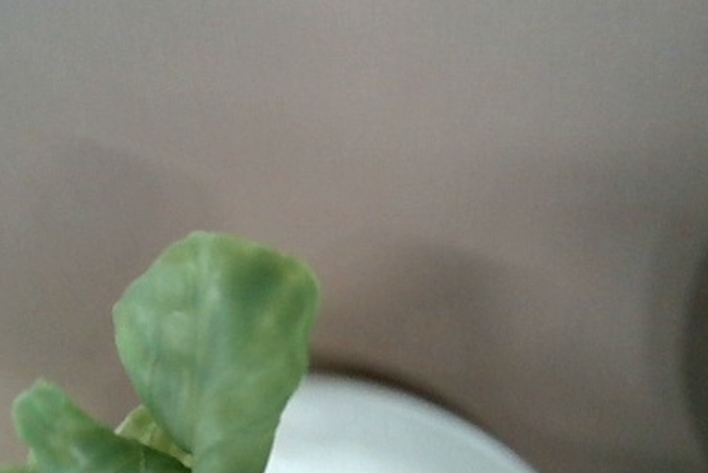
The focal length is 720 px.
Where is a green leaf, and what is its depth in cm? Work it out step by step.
Pixel: (214, 326)
Opposite edges: (119, 356), (277, 422)
Size in the image = sqrt((277 - 119)^2 + (422 - 356)^2) = 171 px
Physical size: about 3.8 cm
Depth = focal length * physical size / size in the image = 720 * 3.8 / 171 = 16.0 cm
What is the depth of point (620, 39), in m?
0.181
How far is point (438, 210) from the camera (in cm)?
20.9
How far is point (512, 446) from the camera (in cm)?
23.3
